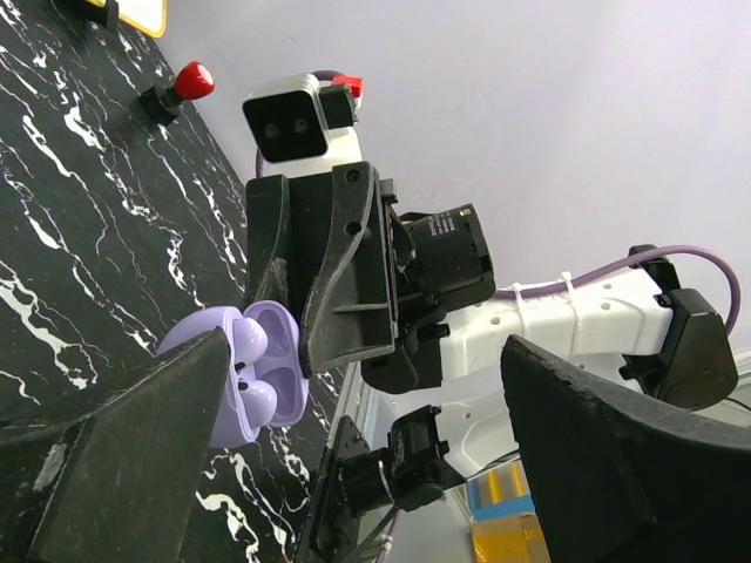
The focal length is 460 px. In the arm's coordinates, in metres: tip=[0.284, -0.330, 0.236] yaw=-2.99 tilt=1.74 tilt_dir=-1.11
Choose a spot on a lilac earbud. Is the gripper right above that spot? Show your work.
Lilac earbud: pixel (251, 340)
Spot straight below the gripper: (259, 388)
Gap right in the image ≈ -0.014 m
Gap up in the image ≈ 0.007 m
Image right, in the arm's axes = (cos(yaw), sin(yaw)) = (cos(-2.99), sin(-2.99)) = (-0.989, -0.151)
Image up, in the arm's axes = (-sin(yaw), cos(yaw)) = (0.151, -0.989)
Move = gap right · image right + gap up · image up = -0.014 · (-0.989, -0.151) + 0.007 · (0.151, -0.989) = (0.015, -0.005) m
Goal = tip + move = (0.284, -0.330) + (0.015, -0.005) = (0.299, -0.335) m
Length of the move = √(0.015² + (-0.005)²) = 0.016 m
Lined up (within 0.02 m)? 0.016 < 0.02, so yes
